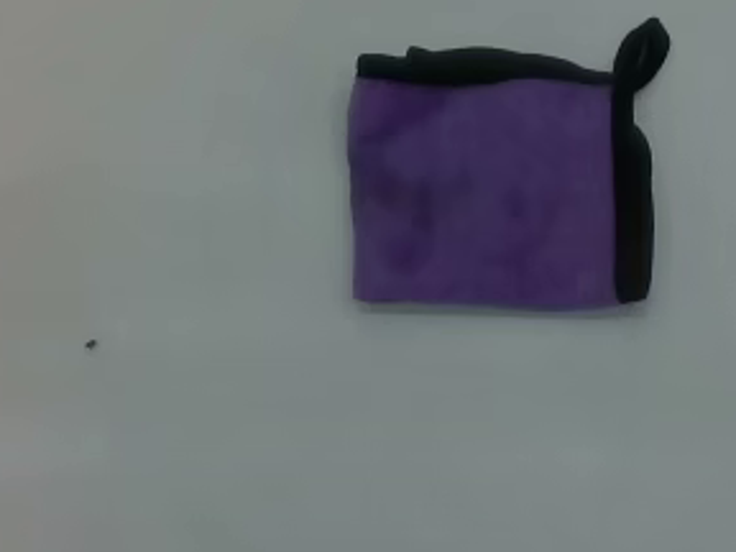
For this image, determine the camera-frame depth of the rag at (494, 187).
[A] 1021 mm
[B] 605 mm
[B]
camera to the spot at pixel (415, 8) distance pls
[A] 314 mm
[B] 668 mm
[B]
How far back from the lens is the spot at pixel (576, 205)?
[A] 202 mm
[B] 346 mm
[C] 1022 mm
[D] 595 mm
[D]
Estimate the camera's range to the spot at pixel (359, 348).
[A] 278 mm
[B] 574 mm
[B]
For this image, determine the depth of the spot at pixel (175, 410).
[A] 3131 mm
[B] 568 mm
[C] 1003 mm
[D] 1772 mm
[B]
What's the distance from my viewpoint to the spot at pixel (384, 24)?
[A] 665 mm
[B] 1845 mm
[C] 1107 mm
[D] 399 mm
[A]
